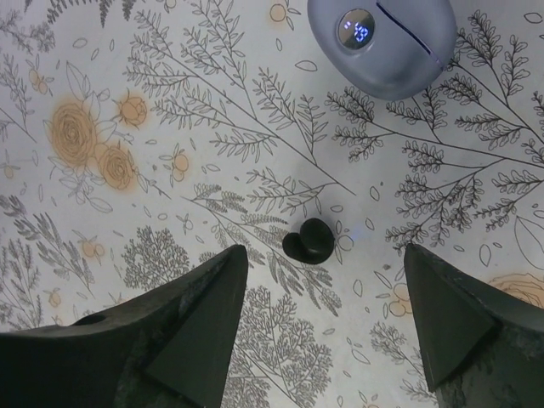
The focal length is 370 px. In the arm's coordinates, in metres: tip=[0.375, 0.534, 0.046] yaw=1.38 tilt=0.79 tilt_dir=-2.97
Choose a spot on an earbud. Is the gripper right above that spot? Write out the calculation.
Earbud: at (307, 244)
Where the gripper would land: (351, 234)
Error right in the image ~ -0.018 m
Error up in the image ~ -0.005 m
Image right, in the arm's axes = (cos(yaw), sin(yaw)) = (cos(1.38), sin(1.38)) = (0.190, 0.982)
Image up, in the arm's axes = (-sin(yaw), cos(yaw)) = (-0.982, 0.190)
Move = error right * image right + error up * image up = -0.018 * (0.190, 0.982) + (-0.005) * (-0.982, 0.190) = (0.001, -0.019) m
Goal = tip + move = (0.375, 0.534) + (0.001, -0.019) = (0.376, 0.515) m
Distance to move = sqrt(0.001**2 + (-0.019)**2) = 0.019 m
Lined up (within 0.02 m)? 0.019 < 0.02, so yes
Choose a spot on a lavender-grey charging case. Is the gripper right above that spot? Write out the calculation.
Lavender-grey charging case: at (385, 38)
Where the gripper would land: (351, 234)
Error right in the image ~ 0.022 m
Error up in the image ~ 0.082 m
Image right, in the arm's axes = (cos(yaw), sin(yaw)) = (cos(1.38), sin(1.38)) = (0.190, 0.982)
Image up, in the arm's axes = (-sin(yaw), cos(yaw)) = (-0.982, 0.190)
Move = error right * image right + error up * image up = 0.022 * (0.190, 0.982) + 0.082 * (-0.982, 0.190) = (-0.076, 0.037) m
Goal = tip + move = (0.375, 0.534) + (-0.076, 0.037) = (0.299, 0.571) m
Distance to move = sqrt((-0.076)**2 + 0.037**2) = 0.085 m
Lined up (within 0.02 m)? 0.085 >= 0.02, so no
